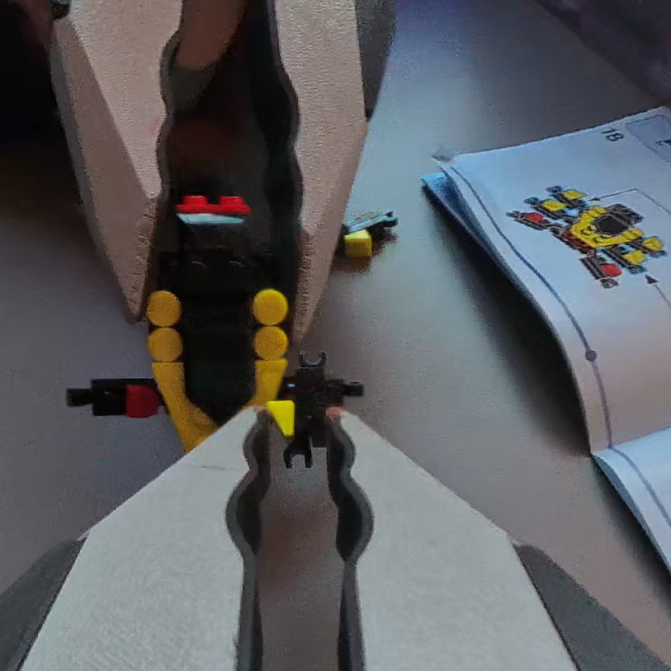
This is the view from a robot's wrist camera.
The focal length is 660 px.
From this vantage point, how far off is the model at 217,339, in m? 0.148 m
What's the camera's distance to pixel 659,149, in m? 0.268 m
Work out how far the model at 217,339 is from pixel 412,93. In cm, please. 19.8 cm
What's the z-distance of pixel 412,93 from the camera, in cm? 31.1 cm
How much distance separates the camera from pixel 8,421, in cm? 21.6 cm
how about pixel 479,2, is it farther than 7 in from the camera Yes
